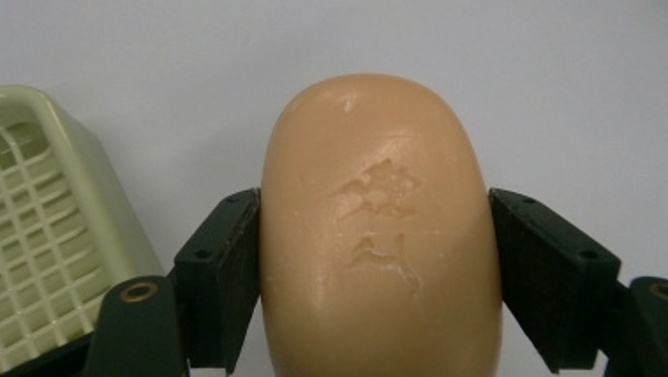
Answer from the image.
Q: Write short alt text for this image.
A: Black gripper holding a peach, rounded bar
Q: How far away does the surface at (43,62) sit from the point where this was shot (cm)?
A: 19.7 centimetres or so.
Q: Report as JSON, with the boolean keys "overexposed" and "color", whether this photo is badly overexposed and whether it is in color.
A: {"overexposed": false, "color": true}
Q: Is it the surface at (173,180) or the peach oval bar seen at (381,247) that's closer to the camera?
A: Pretty sure it's the peach oval bar seen at (381,247).
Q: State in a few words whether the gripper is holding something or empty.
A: Holding something
